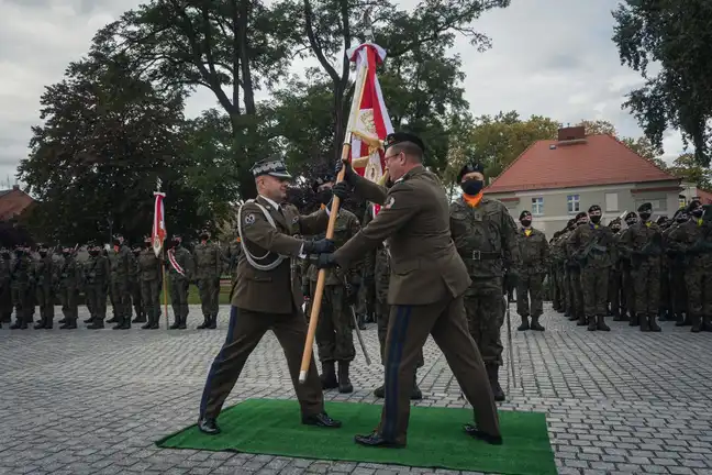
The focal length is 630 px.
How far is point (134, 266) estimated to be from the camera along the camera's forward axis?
1623 cm

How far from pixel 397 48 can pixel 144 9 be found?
37.1 ft

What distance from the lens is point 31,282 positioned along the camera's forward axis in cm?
1680

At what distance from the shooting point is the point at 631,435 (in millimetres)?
4898

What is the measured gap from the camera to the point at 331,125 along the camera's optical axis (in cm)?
2950

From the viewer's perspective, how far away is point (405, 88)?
96.5ft

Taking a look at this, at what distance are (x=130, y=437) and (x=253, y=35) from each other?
26507 millimetres

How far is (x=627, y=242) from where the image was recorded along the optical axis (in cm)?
1215

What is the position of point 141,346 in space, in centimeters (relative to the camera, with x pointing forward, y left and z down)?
(1163, 396, 202)

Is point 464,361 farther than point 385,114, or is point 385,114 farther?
point 385,114

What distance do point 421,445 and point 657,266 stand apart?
8885 mm

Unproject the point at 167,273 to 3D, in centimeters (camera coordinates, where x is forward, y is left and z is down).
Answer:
(1611, 482, 91)

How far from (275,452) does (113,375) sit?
4.59 meters

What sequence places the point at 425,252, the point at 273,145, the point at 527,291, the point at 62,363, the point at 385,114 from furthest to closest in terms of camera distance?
the point at 273,145
the point at 527,291
the point at 62,363
the point at 385,114
the point at 425,252

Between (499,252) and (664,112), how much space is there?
22264 millimetres

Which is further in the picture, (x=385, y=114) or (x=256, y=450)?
(x=385, y=114)

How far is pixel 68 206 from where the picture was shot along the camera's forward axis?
33375mm

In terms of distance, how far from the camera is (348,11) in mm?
26297

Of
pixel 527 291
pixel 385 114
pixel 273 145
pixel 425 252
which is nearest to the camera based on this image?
pixel 425 252

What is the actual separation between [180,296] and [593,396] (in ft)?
36.6

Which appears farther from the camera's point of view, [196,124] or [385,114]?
[196,124]

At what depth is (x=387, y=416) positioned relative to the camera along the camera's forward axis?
15.3ft

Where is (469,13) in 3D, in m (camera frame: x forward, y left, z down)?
(26.53, -4.79, -9.41)
